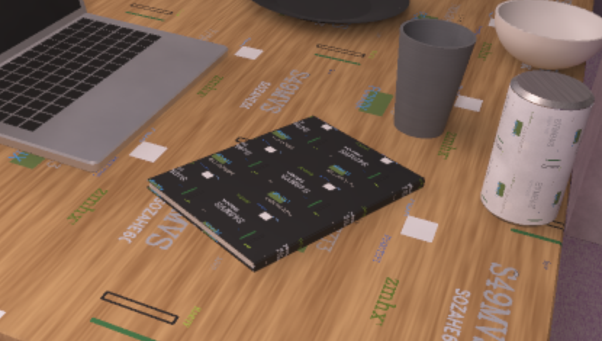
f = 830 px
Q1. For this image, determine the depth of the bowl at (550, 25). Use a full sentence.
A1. The camera sees the bowl at (550, 25) at a depth of 110.0 cm.

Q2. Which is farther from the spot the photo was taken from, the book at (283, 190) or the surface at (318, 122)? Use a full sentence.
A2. Between the surface at (318, 122) and the book at (283, 190), the one that lies farther from the camera is the surface at (318, 122).

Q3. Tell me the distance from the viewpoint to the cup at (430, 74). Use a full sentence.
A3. Seen from the camera, the cup at (430, 74) lies at a depth of 81.9 cm.

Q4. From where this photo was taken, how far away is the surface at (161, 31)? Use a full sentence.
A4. The distance from the camera to the surface at (161, 31) is 100.0 cm.

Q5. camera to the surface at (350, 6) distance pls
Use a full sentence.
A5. The distance from the camera to the surface at (350, 6) comes out to 115.2 cm.

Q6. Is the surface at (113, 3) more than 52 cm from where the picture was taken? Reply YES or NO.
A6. YES

